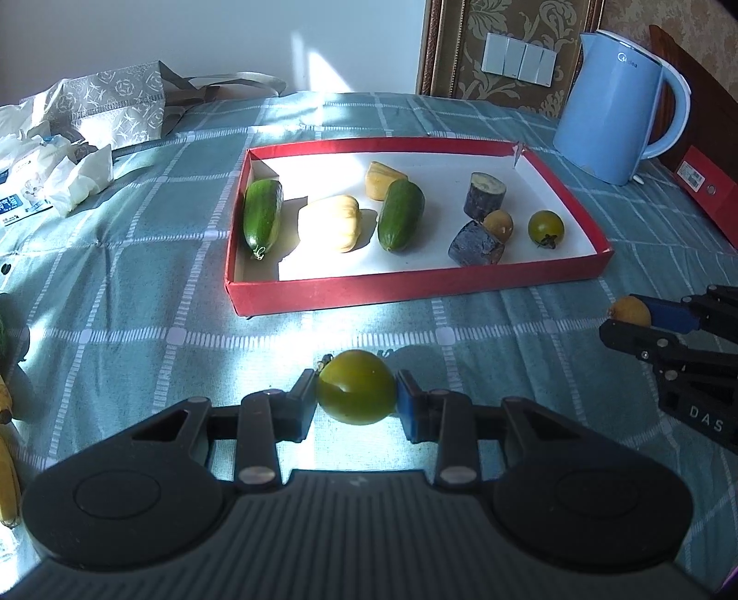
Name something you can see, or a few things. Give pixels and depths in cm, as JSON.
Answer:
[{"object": "green tomato", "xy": [355, 387], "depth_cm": 13.3}]

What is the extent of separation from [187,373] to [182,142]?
1.149ft

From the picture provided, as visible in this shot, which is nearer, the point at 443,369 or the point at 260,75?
the point at 443,369

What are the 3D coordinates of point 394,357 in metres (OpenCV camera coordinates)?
(0.022, 0.040, 0.213)

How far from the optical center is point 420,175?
0.340 metres

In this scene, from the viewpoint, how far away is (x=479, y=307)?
0.241 metres

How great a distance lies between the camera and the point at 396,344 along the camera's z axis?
0.720 ft

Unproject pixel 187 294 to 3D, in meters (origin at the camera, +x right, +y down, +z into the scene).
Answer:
(-0.125, 0.001, 0.230)

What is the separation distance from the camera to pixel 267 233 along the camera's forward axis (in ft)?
0.790

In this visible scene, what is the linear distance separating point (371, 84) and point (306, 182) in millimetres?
486

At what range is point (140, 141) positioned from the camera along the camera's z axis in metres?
0.376

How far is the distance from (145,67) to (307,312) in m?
0.409

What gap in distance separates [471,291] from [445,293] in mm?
21

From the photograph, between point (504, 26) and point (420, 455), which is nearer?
point (420, 455)

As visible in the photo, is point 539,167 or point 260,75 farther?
point 260,75

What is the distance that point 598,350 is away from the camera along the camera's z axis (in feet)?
0.719

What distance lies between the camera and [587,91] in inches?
14.27

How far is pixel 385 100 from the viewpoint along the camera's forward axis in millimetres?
504
